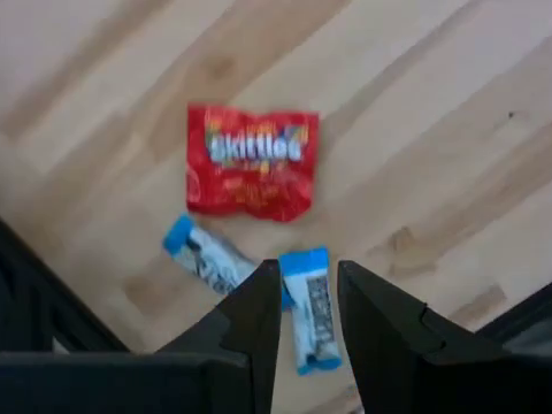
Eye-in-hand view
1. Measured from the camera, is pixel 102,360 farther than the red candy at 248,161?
No
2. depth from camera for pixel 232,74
Roughly 232 millimeters
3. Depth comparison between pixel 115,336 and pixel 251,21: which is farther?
Pixel 115,336
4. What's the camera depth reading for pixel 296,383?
Roughly 282 millimeters
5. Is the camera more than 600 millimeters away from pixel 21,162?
No
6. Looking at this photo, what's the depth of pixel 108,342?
Roughly 266 millimeters
